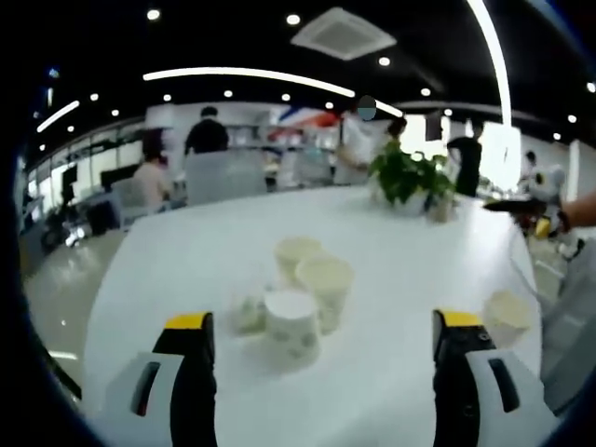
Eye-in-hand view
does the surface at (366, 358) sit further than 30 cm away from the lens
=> No
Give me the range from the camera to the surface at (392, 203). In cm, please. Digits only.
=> 80.1
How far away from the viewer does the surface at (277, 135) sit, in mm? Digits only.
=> 4791
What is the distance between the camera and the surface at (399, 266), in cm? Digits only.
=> 39.8
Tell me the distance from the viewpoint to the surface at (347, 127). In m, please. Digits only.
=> 1.388
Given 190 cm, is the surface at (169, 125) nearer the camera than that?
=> No
